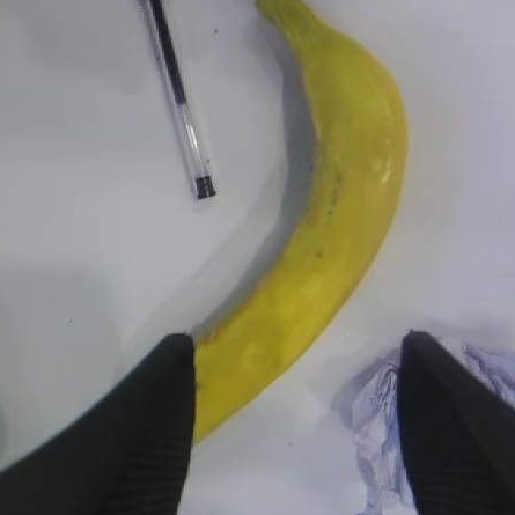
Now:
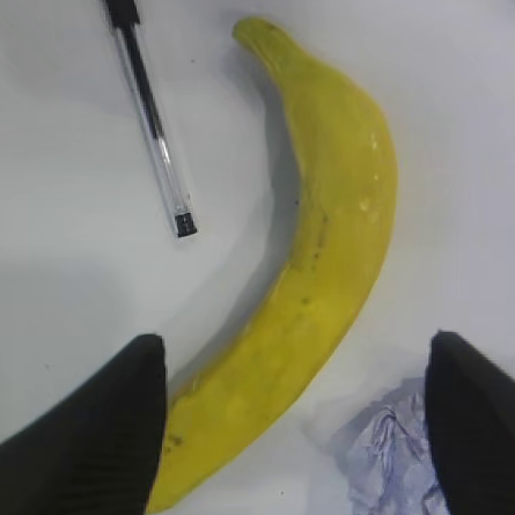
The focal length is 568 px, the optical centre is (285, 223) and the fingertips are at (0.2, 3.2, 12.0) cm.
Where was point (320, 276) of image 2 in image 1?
[333, 232]
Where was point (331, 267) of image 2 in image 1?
[344, 224]
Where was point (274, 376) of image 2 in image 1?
[288, 325]
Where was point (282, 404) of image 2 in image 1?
[296, 351]
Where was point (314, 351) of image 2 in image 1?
[326, 302]
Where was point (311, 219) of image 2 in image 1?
[326, 178]
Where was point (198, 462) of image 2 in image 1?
[217, 406]
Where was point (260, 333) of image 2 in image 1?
[276, 286]
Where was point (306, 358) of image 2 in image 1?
[318, 308]
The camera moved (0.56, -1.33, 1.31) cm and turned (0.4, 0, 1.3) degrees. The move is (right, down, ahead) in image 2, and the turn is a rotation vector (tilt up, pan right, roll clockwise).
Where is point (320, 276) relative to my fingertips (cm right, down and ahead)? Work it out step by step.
Match in image 1: (333, 232)
Lens distortion: small
Without the rotation = (333, 232) rotated by (-0.4, 0, -1.3) degrees = (333, 235)
Shift in y = 235 − 276 = -41 px
Pixels from centre = 235 − 223 = 12 px
Depth = (focal length × move down − pixels from centre × move ahead) / shift = (568 × (-1.33) − 12 × 1.31) / (-41) = (-755.44 − 15.72) / (-41) = -771.16 / (-41) = 18.8 cm
Right of the camera = (x − centre x) × depth / focal length = (320 − 285) × 18.8 / 568 = 1.2 cm
Down from the camera = (y − centre y) × depth / focal length = (276 − 223) × 18.8 / 568 = 1.8 cm
From the fingertips = (right, down, depth) − fingertips = (1.2, 1.8, 18.8) − (0.2, 3.2, 12.0) = (1.0, -1.4, 6.8) cm
Between the fingers? no
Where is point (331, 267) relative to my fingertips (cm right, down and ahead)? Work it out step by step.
Match in image 1: (344, 224)
Lens distortion: small
Without the rotation = (344, 224) rotated by (-0.4, 0, -1.3) degrees = (344, 227)
Shift in y = 227 − 267 = -40 px
Pixels from centre = 227 − 223 = 4 px
Depth = (focal length × move down − pixels from centre × move ahead) / shift = (568 × (-1.33) − 4 × 1.31) / (-40) = (-755.44 − 5.24) / (-40) = -760.68 / (-40) = 19.0 cm
Right of the camera = (x − centre x) × depth / focal length = (331 − 285) × 19.0 / 568 = 1.5 cm
Down from the camera = (y − centre y) × depth / focal length = (267 − 223) × 19.0 / 568 = 1.5 cm
From the fingertips = (right, down, depth) − fingertips = (1.5, 1.5, 19.0) − (0.2, 3.2, 12.0) = (1.3, -1.7, 7.0) cm
Between the fingers? no
